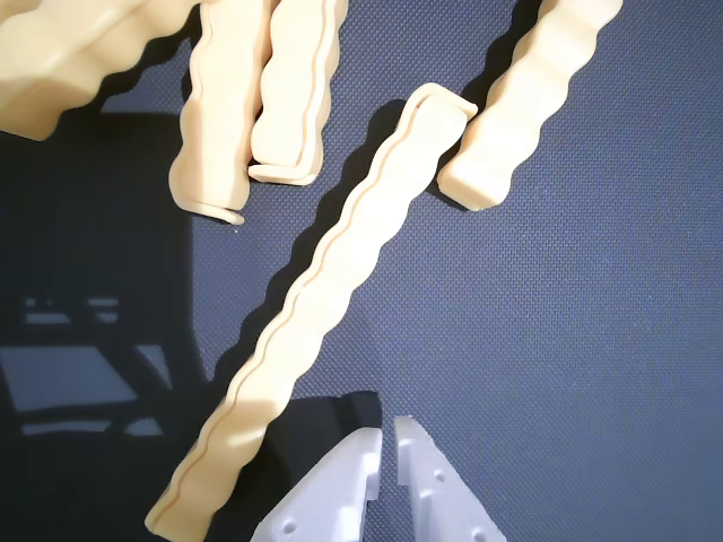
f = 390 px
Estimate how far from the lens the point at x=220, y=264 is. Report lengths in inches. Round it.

I'd say 4 inches.

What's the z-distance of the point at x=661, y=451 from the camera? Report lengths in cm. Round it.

About 11 centimetres.

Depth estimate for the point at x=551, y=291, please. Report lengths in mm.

104 millimetres, roughly.

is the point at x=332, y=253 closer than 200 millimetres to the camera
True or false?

True

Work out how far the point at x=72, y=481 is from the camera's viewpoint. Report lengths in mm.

I'd estimate 95 millimetres.

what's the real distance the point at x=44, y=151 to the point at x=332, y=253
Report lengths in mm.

Straight line: 72 millimetres.

